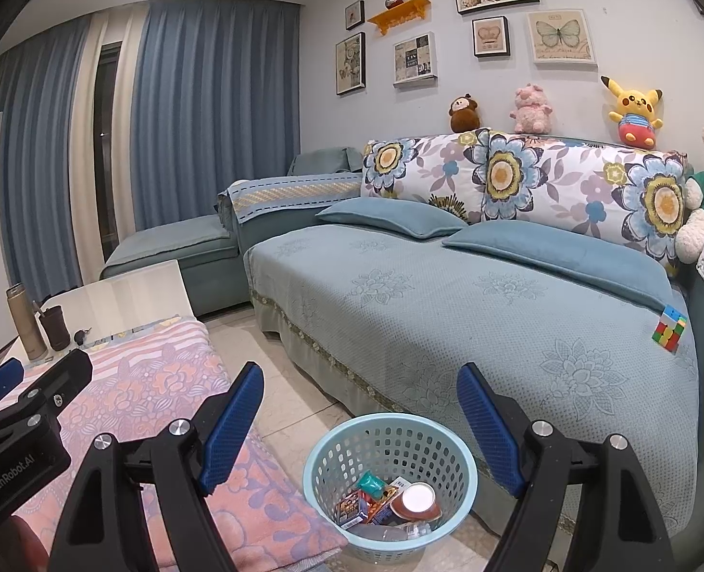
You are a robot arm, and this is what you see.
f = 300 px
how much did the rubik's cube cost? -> can't tell from the photo
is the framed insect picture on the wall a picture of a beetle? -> no, it's a butterfly
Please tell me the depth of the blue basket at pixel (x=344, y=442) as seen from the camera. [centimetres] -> 48.3 centimeters
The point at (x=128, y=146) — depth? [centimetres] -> 161.0 centimeters
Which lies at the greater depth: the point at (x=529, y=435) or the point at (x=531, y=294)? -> the point at (x=531, y=294)
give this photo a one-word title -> lounge
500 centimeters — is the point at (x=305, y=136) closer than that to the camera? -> yes
